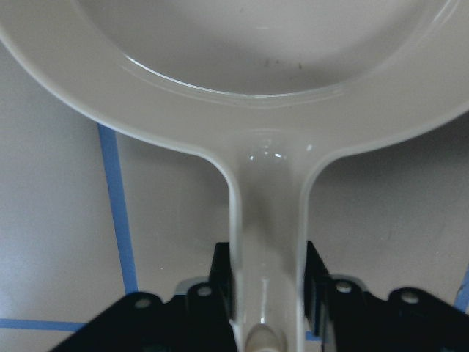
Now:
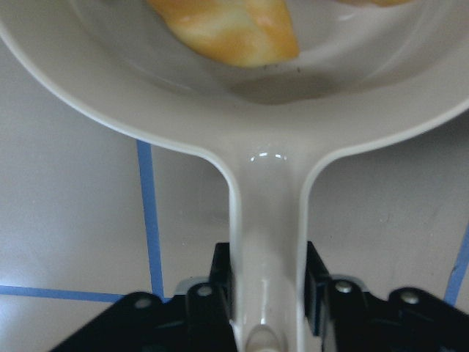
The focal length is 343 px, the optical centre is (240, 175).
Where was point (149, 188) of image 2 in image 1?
[120, 209]
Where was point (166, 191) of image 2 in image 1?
[140, 211]
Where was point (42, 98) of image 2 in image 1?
out of view
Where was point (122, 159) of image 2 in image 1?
[88, 177]
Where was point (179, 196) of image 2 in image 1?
[154, 216]
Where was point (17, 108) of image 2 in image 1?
out of view
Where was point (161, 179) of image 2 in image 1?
[133, 198]
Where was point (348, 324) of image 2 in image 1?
on the gripper
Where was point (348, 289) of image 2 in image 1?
on the gripper
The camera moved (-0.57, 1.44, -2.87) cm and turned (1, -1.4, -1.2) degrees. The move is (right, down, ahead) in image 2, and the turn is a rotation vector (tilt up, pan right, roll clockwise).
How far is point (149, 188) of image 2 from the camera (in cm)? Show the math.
Same point in image 1: (120, 209)
Lens distortion: small
Corrected for the turn = (120, 209) rotated by (-1, 1.4, 1.2) degrees = (128, 212)
Shift in y = 212 - 188 = 24 px
Pixels from centre = 212 - 175 = 37 px
Depth = (focal length * move down - pixels from centre * move ahead) / shift = (343 * 1.44 - 37 * (-2.87)) / 24 = (493.92 - (-106.19)) / 24 = 600.11 / 24 = 25.0 cm
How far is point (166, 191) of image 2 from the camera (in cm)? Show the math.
Same point in image 1: (140, 211)
Lens distortion: small
Corrected for the turn = (140, 211) rotated by (-1, 1.4, 1.2) degrees = (148, 215)
Shift in y = 215 - 191 = 24 px
Pixels from centre = 215 - 175 = 40 px
Depth = (focal length * move down - pixels from centre * move ahead) / shift = (343 * 1.44 - 40 * (-2.87)) / 24 = (493.92 - (-114.8)) / 24 = 608.72 / 24 = 25.4 cm
